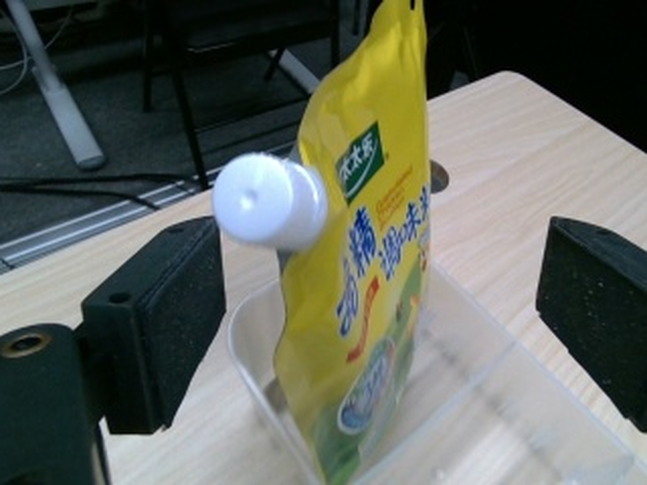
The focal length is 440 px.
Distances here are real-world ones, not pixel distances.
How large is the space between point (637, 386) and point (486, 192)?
0.350 meters

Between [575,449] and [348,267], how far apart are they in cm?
20.3

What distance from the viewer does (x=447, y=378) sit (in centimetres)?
28.4

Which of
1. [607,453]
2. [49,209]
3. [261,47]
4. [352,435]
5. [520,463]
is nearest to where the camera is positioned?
[352,435]

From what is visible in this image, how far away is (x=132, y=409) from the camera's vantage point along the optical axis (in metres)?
0.074

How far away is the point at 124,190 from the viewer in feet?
3.869

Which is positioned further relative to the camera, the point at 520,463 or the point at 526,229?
the point at 526,229

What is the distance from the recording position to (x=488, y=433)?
0.265 meters

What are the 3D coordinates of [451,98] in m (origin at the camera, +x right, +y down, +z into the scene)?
(0.148, -0.167, 0.494)

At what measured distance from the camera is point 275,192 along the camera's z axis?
0.270ft

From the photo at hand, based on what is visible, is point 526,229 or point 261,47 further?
point 261,47

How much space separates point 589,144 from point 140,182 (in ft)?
3.520

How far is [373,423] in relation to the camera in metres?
0.188

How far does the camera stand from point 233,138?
135.6 centimetres

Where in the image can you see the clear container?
[451, 405]

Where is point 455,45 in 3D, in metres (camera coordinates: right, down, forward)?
(0.418, -0.622, 1.349)

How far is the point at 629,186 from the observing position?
0.424m

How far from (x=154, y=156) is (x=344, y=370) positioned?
126.0 centimetres
